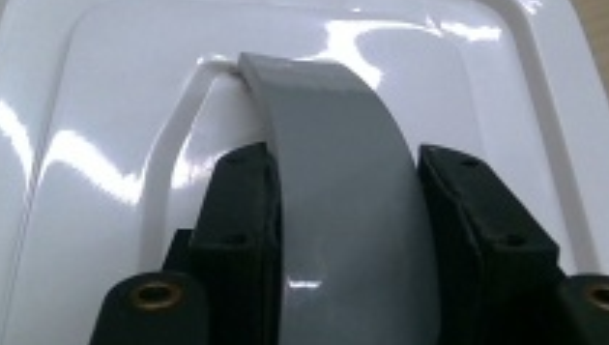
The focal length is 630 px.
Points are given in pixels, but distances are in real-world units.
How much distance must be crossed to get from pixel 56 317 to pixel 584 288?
8.8 cm

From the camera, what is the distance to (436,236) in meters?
0.090

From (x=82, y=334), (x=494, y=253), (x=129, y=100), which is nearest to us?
(x=494, y=253)

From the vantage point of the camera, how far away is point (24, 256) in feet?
0.394

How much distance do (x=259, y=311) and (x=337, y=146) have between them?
0.030 metres

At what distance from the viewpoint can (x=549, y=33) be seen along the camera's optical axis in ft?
0.550

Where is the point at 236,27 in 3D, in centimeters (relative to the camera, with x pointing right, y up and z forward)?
(-1.8, 3.8, 16.5)

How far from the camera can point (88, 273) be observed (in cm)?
12.1

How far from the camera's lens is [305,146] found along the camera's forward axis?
0.309ft

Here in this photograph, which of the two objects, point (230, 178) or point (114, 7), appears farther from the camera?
point (114, 7)

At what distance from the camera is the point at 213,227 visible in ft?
0.261

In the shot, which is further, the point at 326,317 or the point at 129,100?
the point at 129,100

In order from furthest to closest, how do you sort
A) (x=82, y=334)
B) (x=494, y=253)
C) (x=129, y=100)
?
(x=129, y=100)
(x=82, y=334)
(x=494, y=253)

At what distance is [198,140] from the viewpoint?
0.467ft

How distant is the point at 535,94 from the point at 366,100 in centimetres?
7.3

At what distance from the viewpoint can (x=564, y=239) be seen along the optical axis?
13.9 cm

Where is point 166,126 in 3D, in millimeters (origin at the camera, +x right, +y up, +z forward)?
(-31, 11, 143)

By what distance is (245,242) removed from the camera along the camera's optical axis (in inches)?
3.07

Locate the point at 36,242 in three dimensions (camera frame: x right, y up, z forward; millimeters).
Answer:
(-53, -14, 122)

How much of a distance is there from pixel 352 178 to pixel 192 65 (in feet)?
0.256

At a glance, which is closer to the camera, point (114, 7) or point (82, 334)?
point (82, 334)

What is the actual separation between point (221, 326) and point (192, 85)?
0.087m

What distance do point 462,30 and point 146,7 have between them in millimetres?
85
